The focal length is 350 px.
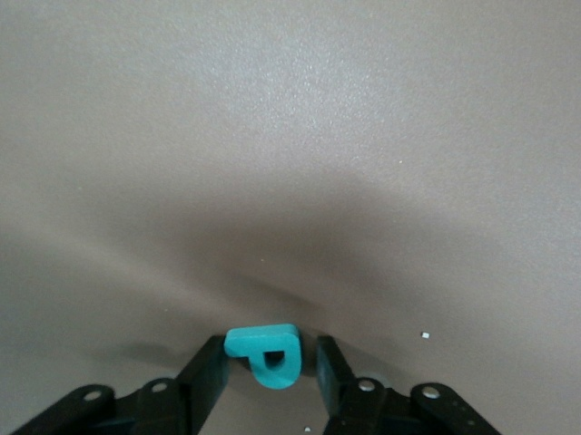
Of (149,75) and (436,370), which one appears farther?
(436,370)

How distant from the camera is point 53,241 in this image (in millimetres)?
146

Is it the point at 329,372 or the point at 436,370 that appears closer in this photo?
the point at 329,372

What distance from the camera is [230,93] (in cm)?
13.5

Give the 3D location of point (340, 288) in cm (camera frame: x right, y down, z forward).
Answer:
(2.0, 2.8, 14.8)

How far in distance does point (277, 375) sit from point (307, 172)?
0.280 feet

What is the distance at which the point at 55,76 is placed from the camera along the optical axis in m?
0.134

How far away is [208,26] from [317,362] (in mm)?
144

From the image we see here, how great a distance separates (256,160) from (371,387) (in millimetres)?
92

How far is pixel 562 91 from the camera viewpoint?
0.134m

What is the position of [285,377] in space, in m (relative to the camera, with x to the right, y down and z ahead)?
(-0.003, 0.066, 0.147)

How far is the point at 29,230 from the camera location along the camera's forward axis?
0.476ft

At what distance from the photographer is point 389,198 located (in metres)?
0.141

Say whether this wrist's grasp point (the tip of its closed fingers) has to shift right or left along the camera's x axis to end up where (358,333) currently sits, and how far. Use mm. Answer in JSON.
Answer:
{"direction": "right", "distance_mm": 38}

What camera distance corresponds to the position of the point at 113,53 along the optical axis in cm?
13.3

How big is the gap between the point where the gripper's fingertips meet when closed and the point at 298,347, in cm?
2.6

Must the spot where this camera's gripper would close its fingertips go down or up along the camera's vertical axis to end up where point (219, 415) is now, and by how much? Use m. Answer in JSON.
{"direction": "down", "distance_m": 0.026}

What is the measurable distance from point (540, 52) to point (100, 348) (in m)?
0.216

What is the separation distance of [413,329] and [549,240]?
67 millimetres

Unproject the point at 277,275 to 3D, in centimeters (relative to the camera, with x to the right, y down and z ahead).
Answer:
(-0.7, 2.3, 14.8)

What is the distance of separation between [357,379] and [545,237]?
0.321 ft

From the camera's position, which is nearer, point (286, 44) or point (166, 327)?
point (286, 44)

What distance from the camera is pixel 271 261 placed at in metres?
0.146

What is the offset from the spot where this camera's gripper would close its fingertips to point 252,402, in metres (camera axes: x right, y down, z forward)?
(-0.008, 0.020, -0.006)

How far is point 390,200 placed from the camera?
0.142m
